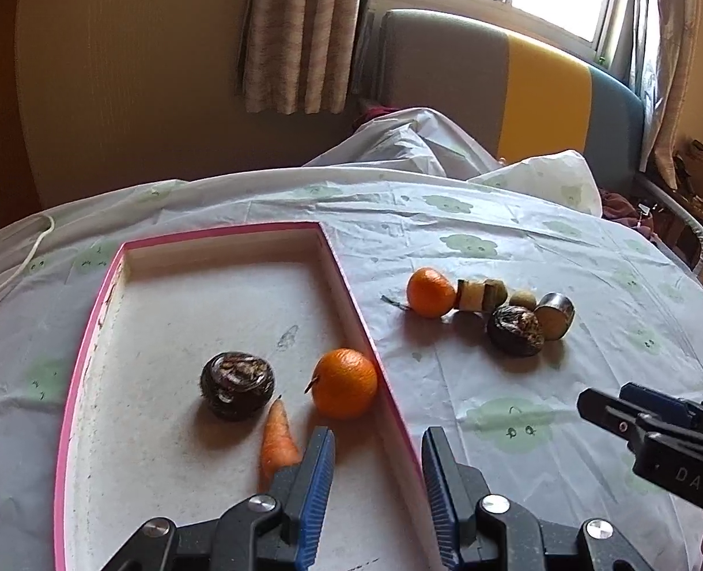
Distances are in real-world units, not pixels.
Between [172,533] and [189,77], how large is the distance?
132.2cm

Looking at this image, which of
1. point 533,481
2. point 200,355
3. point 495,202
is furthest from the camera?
point 495,202

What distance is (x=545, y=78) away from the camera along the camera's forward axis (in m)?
0.916

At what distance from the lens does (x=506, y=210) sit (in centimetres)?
46.0

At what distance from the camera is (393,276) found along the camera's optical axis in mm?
315

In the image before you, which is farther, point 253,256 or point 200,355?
point 253,256

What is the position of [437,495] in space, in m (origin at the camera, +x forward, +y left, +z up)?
(0.080, -0.022, -0.055)

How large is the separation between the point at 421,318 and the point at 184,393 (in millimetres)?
183

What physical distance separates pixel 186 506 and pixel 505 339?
0.241 m

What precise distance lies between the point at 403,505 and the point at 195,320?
0.192m

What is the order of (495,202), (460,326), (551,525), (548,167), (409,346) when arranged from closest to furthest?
(551,525), (409,346), (460,326), (495,202), (548,167)

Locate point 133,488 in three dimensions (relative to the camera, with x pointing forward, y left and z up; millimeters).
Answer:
(143, 123, -104)

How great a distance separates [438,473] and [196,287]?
24.9cm

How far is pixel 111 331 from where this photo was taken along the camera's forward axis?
0.228m

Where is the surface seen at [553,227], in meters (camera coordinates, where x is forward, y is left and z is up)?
(0.446, -0.285, 0.094)

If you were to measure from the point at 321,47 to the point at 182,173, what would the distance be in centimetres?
68.0

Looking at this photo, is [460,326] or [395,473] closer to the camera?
[395,473]

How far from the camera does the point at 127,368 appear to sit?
20.5 centimetres

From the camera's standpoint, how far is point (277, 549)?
0.195 ft

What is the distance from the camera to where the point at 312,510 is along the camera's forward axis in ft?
0.244

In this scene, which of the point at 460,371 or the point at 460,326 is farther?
the point at 460,326

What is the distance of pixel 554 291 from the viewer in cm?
32.8

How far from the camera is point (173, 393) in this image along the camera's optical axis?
196 millimetres
